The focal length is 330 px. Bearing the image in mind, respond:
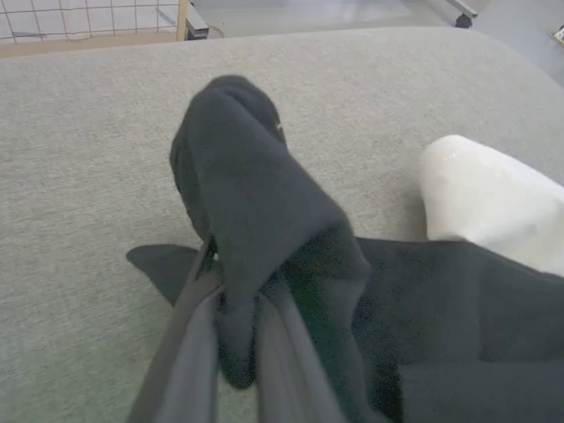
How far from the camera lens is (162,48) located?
24.0 cm

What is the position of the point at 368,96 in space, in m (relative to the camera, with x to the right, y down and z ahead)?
(0.070, -0.094, 0.283)

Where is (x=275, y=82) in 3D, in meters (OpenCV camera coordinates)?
(-0.005, -0.100, 0.254)

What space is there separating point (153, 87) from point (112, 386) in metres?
0.180

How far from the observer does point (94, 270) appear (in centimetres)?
13.2

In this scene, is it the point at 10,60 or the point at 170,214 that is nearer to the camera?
the point at 170,214

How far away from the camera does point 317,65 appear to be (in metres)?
0.290

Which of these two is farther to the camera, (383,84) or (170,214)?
(383,84)

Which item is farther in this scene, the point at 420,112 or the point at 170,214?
the point at 420,112

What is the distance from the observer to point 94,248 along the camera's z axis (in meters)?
0.137

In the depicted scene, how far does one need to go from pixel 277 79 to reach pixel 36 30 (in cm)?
61.0

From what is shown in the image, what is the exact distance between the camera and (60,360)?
0.112 meters

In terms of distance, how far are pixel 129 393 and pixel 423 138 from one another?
10.12 inches

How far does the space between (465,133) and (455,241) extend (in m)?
0.151

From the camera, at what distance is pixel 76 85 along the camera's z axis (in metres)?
0.189

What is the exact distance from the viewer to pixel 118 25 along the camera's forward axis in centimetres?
63.7

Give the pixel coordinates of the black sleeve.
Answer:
(257,199)

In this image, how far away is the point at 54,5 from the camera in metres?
0.539
